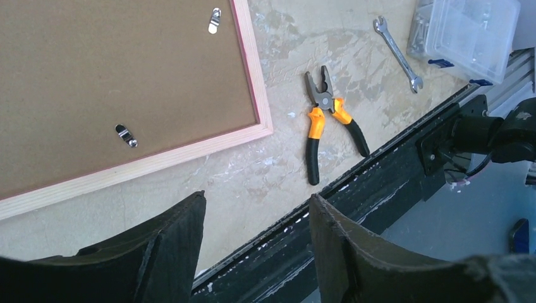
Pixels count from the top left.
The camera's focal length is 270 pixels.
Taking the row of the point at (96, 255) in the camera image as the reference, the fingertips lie above it.
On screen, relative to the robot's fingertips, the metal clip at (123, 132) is higher.
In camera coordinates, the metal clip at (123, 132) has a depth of 23.7 cm.
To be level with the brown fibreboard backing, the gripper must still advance 12.8 cm.
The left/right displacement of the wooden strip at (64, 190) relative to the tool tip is 16.2 cm to the left.
